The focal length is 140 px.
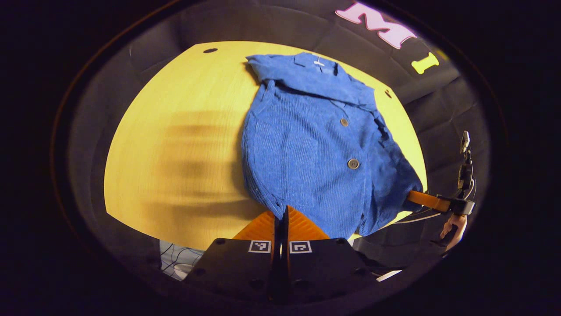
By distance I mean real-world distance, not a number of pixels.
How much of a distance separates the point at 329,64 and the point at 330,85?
0.636 feet

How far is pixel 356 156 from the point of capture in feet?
0.797

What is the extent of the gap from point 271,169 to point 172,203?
180 millimetres

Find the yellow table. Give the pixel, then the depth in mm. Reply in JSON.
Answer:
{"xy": [175, 153], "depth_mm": 194}

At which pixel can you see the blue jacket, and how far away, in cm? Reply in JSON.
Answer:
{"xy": [315, 153], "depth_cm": 23.8}

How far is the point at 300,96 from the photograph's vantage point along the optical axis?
274mm

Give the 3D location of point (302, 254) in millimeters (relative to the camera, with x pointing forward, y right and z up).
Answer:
(63, 12, -61)

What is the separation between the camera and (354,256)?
0.177 ft

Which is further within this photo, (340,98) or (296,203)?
(340,98)

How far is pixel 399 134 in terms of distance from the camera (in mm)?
378

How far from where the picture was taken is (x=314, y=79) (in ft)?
0.987

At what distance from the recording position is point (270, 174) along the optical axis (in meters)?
0.203

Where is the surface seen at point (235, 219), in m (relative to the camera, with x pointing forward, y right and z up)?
(0.188, -0.070, -0.100)

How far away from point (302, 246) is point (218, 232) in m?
0.165

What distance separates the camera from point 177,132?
0.671 ft

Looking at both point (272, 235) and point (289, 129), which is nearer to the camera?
point (272, 235)

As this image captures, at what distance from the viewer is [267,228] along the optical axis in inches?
4.01

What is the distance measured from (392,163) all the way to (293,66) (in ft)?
1.314

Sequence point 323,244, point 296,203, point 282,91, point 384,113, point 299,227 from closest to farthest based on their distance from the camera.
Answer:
point 323,244
point 299,227
point 296,203
point 282,91
point 384,113
